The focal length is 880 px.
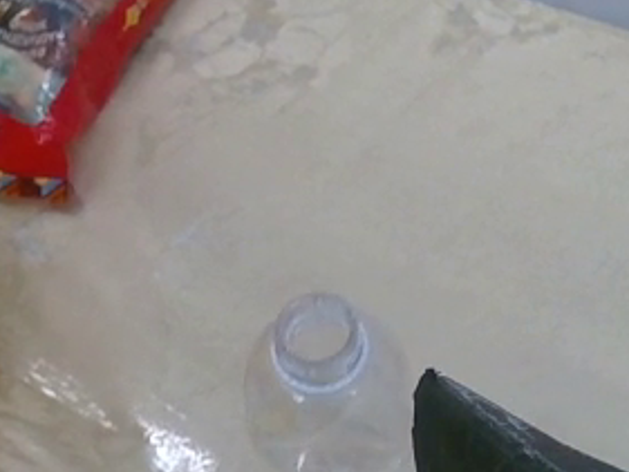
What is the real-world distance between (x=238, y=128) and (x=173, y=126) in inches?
1.62

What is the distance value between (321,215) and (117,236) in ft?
0.399

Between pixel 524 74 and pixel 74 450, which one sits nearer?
pixel 74 450

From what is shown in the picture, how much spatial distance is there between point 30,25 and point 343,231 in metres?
0.226

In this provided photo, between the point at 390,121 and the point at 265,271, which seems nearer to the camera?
the point at 265,271

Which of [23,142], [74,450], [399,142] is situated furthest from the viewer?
[399,142]

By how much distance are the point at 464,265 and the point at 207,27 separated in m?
0.229

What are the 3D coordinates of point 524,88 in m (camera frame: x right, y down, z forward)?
(0.122, -0.086, 0.547)

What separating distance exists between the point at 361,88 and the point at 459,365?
0.182m

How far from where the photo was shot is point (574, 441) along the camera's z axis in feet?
1.505

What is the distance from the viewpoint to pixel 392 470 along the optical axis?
0.456 meters

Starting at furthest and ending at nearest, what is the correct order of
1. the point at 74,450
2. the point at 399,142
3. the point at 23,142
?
the point at 399,142 > the point at 23,142 > the point at 74,450

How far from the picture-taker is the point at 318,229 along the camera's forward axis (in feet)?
1.692

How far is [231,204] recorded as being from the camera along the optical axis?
52.5 centimetres

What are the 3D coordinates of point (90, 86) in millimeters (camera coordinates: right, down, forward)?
(-137, -92, 531)

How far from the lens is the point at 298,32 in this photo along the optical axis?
0.574 meters

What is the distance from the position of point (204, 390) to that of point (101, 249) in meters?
0.109

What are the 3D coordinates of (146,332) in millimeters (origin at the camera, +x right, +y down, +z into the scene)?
(-96, 55, 494)

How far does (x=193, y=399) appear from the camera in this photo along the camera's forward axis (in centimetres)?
47.6

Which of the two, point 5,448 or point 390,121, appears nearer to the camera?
point 5,448

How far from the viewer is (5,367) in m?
0.489

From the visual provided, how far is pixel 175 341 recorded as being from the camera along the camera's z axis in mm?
491

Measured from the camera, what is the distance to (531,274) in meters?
0.498
